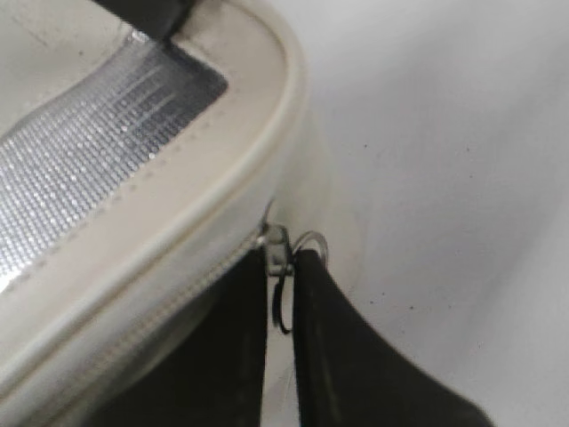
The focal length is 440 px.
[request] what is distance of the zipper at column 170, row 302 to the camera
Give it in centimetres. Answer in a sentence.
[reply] The zipper at column 170, row 302 appears at a camera distance of 7.6 cm.
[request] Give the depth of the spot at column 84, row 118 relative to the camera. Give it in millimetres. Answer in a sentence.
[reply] Measured from the camera, the spot at column 84, row 118 is 88 mm away.
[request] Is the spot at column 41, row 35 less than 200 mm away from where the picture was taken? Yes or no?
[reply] Yes
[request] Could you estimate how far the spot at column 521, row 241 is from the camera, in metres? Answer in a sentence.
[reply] The camera sees the spot at column 521, row 241 at a depth of 0.193 m.
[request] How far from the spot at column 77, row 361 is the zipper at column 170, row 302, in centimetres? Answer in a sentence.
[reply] Between the zipper at column 170, row 302 and the spot at column 77, row 361, the distance is 1.7 cm.
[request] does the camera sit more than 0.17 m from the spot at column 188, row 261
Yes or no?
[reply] No
